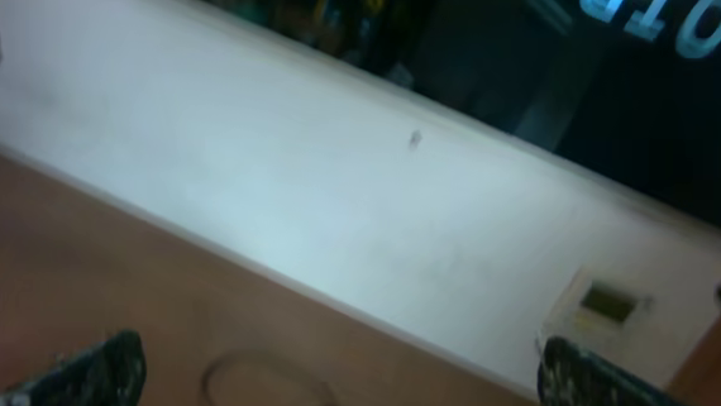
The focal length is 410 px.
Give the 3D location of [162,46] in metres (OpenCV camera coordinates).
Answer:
(-0.340, -0.269, 0.688)

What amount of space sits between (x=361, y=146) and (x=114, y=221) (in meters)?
0.454

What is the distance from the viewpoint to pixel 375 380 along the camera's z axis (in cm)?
62.1

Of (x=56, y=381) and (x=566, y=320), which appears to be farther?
(x=566, y=320)

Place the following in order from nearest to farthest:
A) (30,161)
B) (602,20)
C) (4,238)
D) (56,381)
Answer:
1. (56,381)
2. (4,238)
3. (602,20)
4. (30,161)

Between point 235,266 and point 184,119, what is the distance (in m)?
0.279

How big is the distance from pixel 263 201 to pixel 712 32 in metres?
0.744

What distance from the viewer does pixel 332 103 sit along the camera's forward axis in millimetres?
677

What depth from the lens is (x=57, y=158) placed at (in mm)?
769

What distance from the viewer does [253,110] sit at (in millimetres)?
696

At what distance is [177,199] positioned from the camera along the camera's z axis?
0.757 m

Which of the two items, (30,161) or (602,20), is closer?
(602,20)

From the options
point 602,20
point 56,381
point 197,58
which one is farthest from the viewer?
point 197,58

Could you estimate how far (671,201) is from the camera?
2.221ft

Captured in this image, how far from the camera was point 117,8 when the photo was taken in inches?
26.83

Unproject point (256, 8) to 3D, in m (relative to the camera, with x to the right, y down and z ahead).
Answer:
(-0.173, -0.322, 0.670)

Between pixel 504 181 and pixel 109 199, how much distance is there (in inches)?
28.27

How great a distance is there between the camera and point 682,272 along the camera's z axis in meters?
0.672

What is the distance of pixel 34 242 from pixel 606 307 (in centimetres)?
90.1

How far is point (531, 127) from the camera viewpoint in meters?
0.674

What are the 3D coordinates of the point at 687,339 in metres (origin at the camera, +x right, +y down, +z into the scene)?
(0.544, 0.227, 0.697)

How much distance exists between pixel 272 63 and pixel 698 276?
76.9 centimetres

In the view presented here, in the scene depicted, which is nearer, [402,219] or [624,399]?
[624,399]
